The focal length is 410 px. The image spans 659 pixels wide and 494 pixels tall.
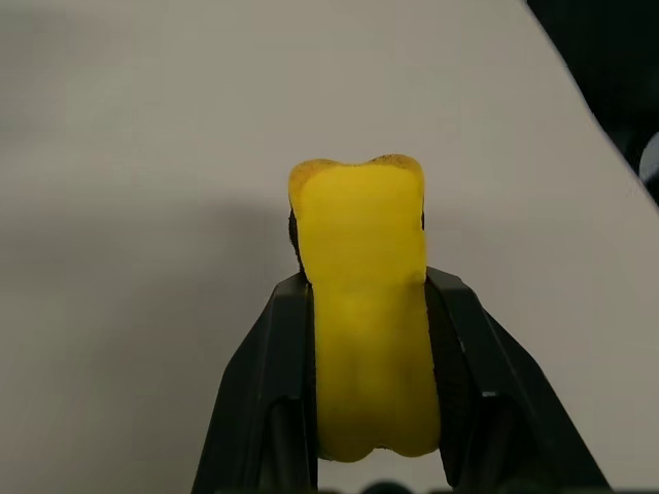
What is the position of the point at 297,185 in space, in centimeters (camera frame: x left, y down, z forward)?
(0.6, -1.4, 9.4)

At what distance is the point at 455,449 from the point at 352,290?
1.33 inches

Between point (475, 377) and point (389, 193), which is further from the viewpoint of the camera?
point (389, 193)

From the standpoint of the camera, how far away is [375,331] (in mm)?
81

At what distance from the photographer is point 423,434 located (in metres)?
0.073

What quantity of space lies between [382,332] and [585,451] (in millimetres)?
37

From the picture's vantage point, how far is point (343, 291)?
84 millimetres

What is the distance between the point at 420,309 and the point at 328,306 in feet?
0.062

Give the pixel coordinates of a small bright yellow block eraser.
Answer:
(366,310)

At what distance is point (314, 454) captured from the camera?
67mm

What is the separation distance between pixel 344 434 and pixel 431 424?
1.6cm

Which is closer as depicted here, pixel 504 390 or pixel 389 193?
pixel 504 390

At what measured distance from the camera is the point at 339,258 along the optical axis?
0.086 metres

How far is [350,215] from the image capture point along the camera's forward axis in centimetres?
8.9

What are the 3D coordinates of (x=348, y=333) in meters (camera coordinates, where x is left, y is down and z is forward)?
(-0.005, 0.017, 0.080)

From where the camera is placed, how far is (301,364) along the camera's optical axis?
0.064 metres

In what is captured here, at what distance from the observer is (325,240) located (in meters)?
0.088
